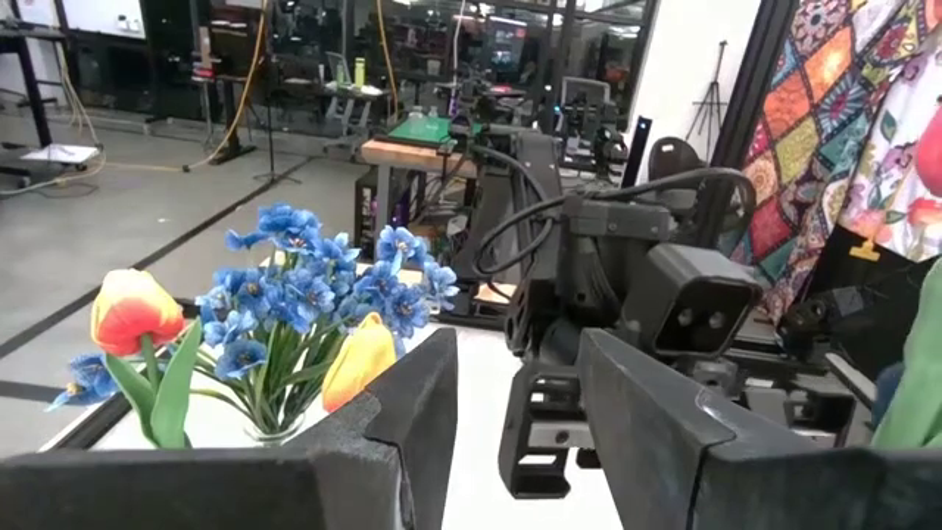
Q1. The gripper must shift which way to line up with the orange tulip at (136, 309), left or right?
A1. Hmm, left.

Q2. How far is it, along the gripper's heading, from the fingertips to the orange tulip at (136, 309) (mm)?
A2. 104 mm ahead.

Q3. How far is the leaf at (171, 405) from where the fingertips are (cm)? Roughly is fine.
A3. Approximately 21 cm.

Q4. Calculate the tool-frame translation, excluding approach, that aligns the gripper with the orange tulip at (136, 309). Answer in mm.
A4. You'd move 169 mm to the left and 38 mm down.

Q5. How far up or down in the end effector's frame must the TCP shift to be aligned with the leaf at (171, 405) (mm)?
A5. The up/down offset of the leaf at (171, 405) from the tool axis, in the gripper's frame, is 88 mm down.

